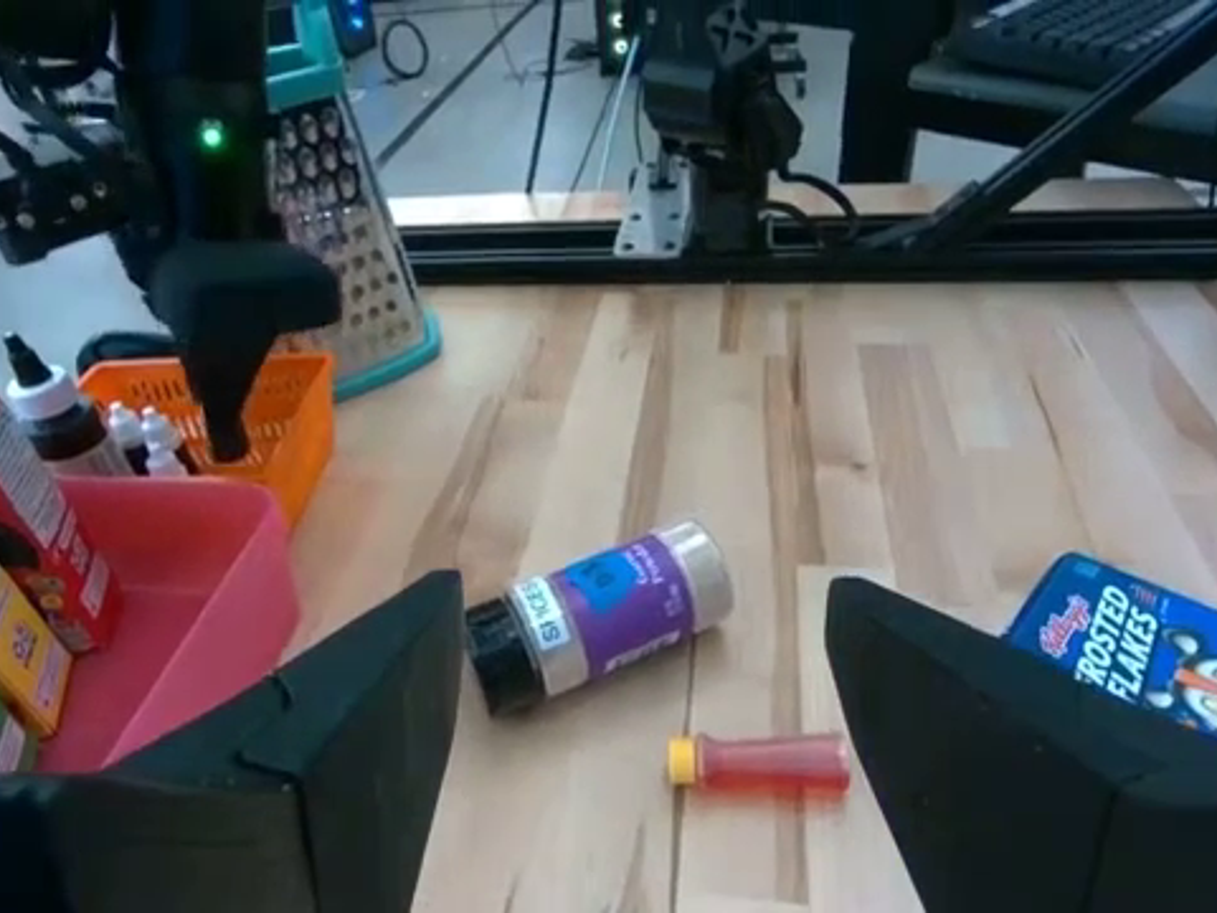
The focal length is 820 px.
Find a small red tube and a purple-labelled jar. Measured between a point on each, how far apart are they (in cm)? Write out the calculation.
Small red tube: pixel (772, 757), depth ≈ 29.9 cm
Purple-labelled jar: pixel (604, 609), depth ≈ 32.3 cm
Gap in the image plane ≈ 7.8 cm
Depth gap = 32.3 − 29.9 = 2.4 cm
Total distance = √(gap in the image plane² + depth gap²) = √(7.8² + 2.4²) = 8.2 cm
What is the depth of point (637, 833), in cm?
29.5
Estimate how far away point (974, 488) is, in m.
0.414
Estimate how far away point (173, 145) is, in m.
0.317
